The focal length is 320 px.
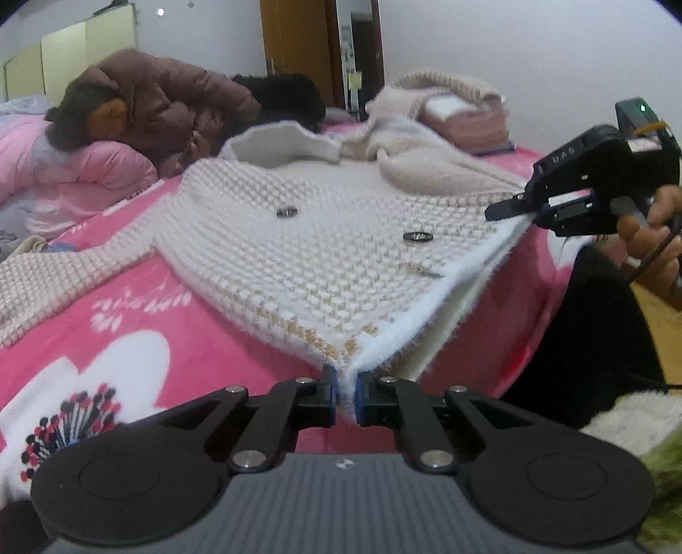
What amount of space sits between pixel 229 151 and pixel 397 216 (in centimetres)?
44.4

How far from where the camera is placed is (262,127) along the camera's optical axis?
24.13 inches

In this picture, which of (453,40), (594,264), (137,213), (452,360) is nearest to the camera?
(452,360)

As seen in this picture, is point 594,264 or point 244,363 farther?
point 594,264

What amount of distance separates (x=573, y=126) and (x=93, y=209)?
177.2 centimetres

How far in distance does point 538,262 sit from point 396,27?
6.837ft

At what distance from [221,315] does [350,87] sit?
3116 mm

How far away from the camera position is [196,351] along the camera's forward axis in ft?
0.71

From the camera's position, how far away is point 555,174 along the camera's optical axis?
7.82 inches

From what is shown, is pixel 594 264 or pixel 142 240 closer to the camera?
pixel 594 264

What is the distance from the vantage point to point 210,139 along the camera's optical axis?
0.86 metres

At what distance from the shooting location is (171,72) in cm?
67.8

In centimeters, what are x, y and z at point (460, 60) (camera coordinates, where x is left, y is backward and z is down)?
(-63.6, -128.7, -125.1)

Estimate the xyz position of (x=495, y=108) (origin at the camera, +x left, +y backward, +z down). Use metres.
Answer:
(-0.340, -0.562, -0.411)

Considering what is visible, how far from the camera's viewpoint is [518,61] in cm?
102.3

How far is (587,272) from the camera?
0.903 ft

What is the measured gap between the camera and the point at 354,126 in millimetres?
1062
